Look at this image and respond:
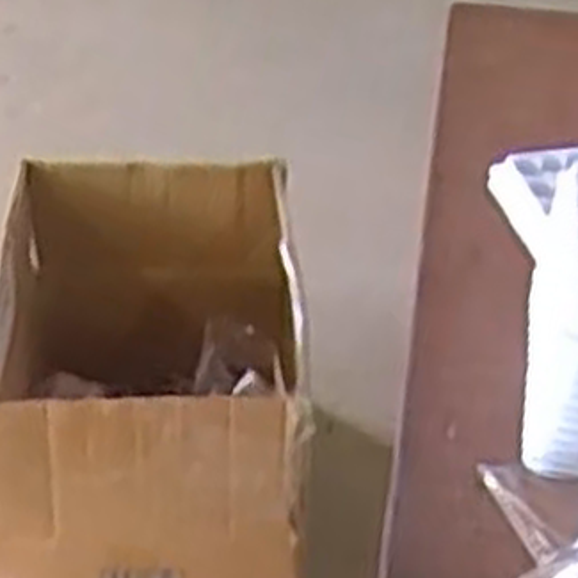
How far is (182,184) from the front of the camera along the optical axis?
1386 mm

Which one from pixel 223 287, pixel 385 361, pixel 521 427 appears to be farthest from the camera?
pixel 385 361

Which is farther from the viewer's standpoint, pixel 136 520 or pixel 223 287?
pixel 223 287

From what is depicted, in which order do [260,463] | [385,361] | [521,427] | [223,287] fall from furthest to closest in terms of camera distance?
1. [385,361]
2. [223,287]
3. [260,463]
4. [521,427]

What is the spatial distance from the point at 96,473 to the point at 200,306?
11.94 inches

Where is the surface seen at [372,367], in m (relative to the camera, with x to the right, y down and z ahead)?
(0.103, 0.097, 1.717)

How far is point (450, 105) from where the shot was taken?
2.275ft

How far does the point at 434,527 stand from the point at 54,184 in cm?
100.2

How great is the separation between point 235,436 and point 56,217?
39.3 centimetres

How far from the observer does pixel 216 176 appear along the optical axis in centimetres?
137.1

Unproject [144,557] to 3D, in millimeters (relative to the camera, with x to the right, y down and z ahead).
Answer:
(-123, 229, 1174)

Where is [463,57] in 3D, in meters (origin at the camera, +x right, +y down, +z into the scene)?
(0.088, -0.117, 0.707)

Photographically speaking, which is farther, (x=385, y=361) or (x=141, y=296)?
(x=385, y=361)

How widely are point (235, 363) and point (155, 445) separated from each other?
102mm

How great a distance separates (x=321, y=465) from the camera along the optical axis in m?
1.399

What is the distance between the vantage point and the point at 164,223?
139.9 centimetres

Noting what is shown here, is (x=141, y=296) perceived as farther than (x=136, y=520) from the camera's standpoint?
Yes

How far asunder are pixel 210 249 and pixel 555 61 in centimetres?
72.6

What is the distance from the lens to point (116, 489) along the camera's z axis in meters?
1.146

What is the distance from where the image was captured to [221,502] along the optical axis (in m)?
1.154

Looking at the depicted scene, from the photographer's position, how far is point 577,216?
483mm

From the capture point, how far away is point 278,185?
4.451ft

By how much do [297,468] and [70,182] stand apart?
0.424 metres
